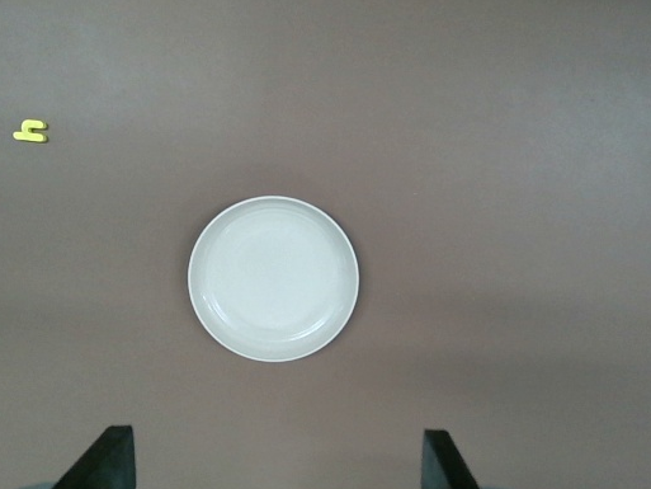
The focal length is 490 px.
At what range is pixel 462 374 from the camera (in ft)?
2.035

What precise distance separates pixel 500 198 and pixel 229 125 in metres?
0.329

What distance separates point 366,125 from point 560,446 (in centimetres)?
48.6

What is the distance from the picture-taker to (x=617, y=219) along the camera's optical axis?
596 mm

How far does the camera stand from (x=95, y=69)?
0.550 metres

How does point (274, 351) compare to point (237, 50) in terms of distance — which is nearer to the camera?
point (237, 50)

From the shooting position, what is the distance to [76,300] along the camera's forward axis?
1.943 feet

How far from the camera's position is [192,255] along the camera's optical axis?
0.563m

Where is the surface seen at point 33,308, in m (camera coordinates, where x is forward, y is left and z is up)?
(0.592, 0.360, -0.078)

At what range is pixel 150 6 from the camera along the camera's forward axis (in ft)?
1.777

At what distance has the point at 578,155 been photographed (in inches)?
22.91

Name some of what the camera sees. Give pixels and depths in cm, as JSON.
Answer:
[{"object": "beige plate", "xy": [274, 280], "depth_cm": 59.0}]

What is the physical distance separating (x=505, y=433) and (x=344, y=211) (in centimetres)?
36.0

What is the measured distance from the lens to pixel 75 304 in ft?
1.945

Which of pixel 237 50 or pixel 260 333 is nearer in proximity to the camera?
pixel 237 50

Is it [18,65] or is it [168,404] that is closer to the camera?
[18,65]

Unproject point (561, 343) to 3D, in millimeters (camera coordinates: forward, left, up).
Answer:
(618, -297, -125)

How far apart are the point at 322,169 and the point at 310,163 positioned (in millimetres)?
16
